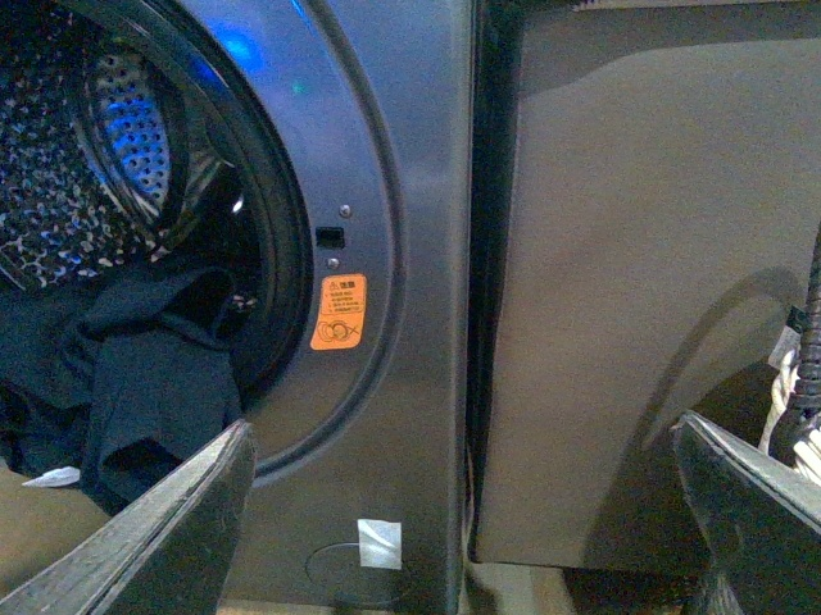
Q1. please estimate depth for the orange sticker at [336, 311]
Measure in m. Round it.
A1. 0.36

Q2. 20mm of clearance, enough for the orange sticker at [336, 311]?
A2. no

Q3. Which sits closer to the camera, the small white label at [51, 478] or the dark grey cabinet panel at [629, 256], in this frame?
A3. dark grey cabinet panel

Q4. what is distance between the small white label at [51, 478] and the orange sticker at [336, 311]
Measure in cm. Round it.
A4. 29

